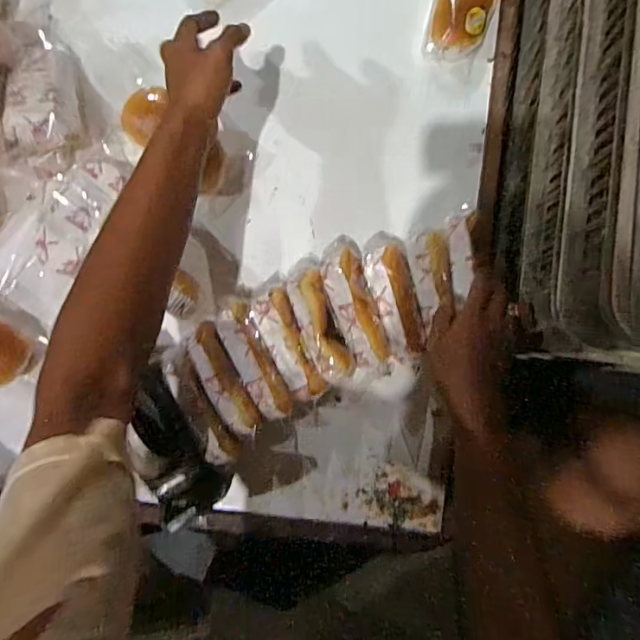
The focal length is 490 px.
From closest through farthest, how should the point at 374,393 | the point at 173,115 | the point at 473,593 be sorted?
the point at 173,115, the point at 473,593, the point at 374,393

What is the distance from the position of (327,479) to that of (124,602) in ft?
1.17

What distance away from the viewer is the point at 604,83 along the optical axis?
45.0 centimetres

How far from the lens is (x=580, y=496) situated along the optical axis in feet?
1.53

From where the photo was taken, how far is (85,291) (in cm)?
36.8

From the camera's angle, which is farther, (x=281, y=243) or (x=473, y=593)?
(x=281, y=243)

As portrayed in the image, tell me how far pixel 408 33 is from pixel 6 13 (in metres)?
0.49

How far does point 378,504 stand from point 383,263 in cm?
30.1

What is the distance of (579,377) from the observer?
0.48m

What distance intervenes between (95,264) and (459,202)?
0.43 metres

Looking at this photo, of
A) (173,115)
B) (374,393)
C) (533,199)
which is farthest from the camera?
(374,393)

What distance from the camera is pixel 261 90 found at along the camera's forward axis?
2.003ft

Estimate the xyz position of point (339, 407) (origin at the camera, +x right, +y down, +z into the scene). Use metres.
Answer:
(0.024, 0.110, 0.611)

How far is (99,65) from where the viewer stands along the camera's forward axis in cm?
62.3

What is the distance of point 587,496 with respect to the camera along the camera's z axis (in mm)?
461

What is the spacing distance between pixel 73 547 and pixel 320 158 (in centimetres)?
49.6

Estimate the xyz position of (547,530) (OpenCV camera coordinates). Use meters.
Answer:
(0.222, 0.205, 0.475)

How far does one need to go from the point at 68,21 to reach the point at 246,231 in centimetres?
34.9

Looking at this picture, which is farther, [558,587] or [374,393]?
[374,393]

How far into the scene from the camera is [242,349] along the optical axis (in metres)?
0.55

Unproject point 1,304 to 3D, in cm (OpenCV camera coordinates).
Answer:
(-39.4, -2.0, 60.4)

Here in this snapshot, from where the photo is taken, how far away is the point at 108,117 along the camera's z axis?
0.61 meters
